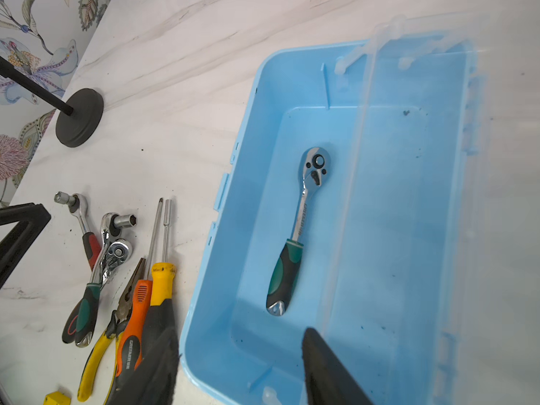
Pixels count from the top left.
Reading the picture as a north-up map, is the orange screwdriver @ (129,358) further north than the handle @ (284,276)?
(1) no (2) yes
(1) no
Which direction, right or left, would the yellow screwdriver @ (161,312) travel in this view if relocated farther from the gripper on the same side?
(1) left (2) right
(1) left
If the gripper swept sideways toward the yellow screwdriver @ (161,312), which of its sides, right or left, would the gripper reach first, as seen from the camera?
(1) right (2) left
(1) right
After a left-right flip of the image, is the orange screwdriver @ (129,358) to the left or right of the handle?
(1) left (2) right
(2) right
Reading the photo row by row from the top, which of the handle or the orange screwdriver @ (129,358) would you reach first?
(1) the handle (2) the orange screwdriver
(1) the handle
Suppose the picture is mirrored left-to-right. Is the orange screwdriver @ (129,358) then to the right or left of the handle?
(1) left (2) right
(2) right
